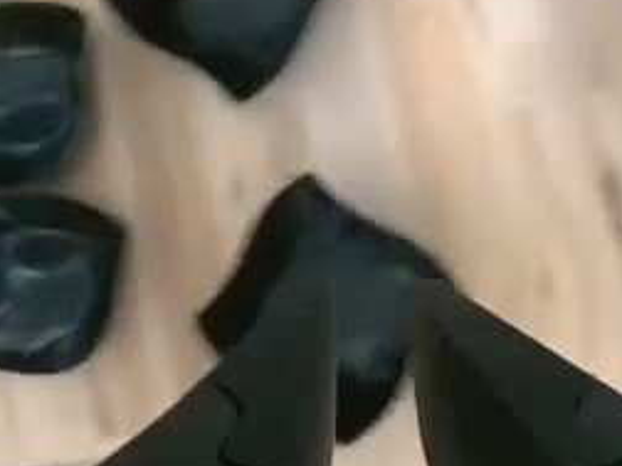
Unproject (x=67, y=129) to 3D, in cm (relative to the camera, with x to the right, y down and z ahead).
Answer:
(-11.5, -4.9, 37.3)

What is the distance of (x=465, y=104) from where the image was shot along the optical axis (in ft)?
1.176

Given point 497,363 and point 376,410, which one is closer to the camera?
point 497,363

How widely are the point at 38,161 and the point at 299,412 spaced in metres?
0.335

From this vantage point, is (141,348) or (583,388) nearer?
(583,388)

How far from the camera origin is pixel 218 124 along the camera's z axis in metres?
0.378

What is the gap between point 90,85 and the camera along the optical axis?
384 mm

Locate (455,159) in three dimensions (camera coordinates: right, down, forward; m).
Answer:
(0.065, -0.034, 0.361)

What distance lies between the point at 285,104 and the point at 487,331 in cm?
29.4

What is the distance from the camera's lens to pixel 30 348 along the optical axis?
378 millimetres

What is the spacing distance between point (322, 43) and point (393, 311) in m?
0.127

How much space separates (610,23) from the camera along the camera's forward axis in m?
0.344

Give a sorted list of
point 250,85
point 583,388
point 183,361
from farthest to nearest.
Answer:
1. point 183,361
2. point 250,85
3. point 583,388

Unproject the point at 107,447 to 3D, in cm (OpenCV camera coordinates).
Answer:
(-10.2, 10.6, 40.5)

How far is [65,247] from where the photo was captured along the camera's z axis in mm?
371

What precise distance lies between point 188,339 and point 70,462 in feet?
0.293

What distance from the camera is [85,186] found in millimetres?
390

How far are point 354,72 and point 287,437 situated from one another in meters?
0.315

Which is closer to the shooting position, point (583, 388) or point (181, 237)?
point (583, 388)

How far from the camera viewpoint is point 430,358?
0.097 meters

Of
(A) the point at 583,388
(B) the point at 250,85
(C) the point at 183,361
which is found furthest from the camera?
(C) the point at 183,361

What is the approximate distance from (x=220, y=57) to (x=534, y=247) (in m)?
0.161

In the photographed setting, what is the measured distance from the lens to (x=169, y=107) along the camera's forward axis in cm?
38.1
